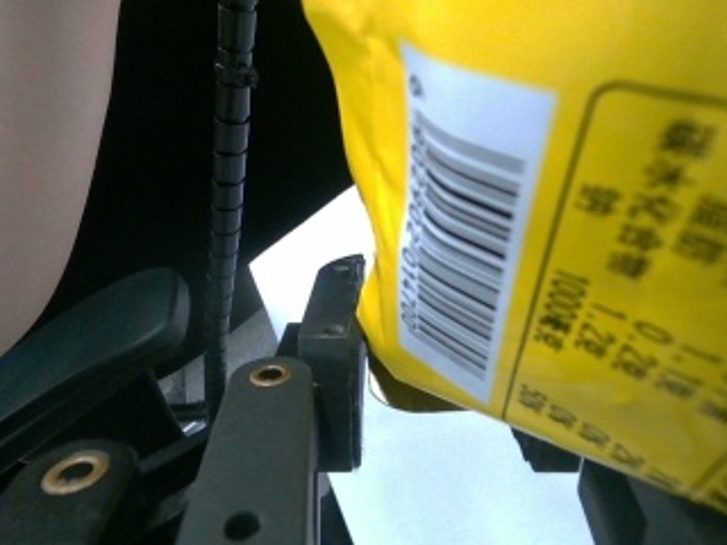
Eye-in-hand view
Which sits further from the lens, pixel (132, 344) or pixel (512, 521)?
pixel (132, 344)

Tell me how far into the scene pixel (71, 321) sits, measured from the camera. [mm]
roughly 325 mm

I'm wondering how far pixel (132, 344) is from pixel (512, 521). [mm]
roughly 220 mm

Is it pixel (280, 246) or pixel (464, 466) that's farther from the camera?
pixel (280, 246)

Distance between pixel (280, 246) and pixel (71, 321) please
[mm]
roughly 172 mm

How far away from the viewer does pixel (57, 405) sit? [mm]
roughly 290 mm

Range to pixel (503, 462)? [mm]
roughly 222 mm

